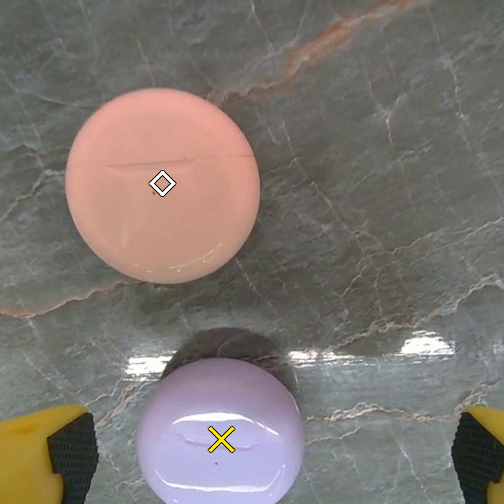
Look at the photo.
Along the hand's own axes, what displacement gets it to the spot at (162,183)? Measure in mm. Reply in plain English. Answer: I'd say 27 mm left, 44 mm up and 33 mm forward.
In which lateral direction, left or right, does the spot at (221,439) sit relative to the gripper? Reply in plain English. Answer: left
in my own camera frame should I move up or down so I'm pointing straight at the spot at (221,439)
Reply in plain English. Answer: Go down to aim at the spot at (221,439).
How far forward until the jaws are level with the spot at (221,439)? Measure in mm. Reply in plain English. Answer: Still 19 mm.
